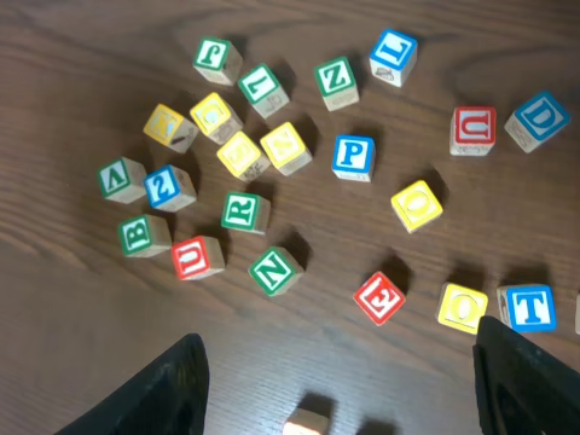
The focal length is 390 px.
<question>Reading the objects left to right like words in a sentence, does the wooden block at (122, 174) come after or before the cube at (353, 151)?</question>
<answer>before</answer>
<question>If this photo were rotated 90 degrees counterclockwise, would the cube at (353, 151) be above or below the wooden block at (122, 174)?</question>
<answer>above</answer>
